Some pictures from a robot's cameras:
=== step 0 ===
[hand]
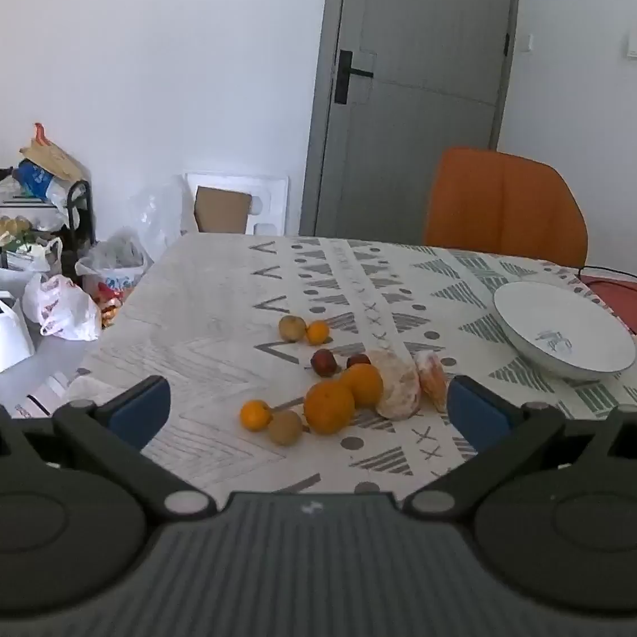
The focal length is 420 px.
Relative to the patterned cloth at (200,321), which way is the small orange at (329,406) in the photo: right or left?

Right

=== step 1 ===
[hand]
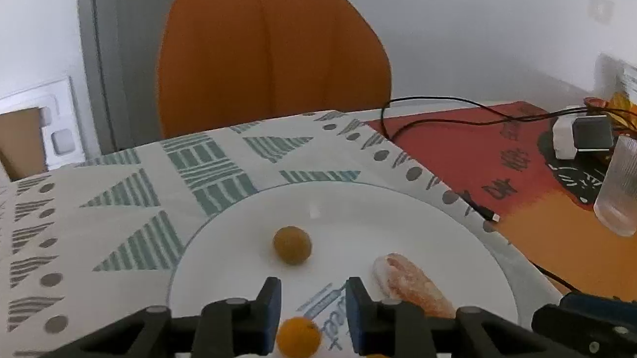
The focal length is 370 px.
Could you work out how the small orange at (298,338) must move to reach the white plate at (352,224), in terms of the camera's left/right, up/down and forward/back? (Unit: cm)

3.7 centimeters to the right / 5.7 centimeters up / 8.5 centimeters forward

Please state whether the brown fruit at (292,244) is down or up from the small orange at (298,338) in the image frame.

Up

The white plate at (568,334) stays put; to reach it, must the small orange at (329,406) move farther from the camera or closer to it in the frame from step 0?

Farther

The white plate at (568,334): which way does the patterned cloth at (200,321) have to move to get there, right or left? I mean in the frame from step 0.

Right

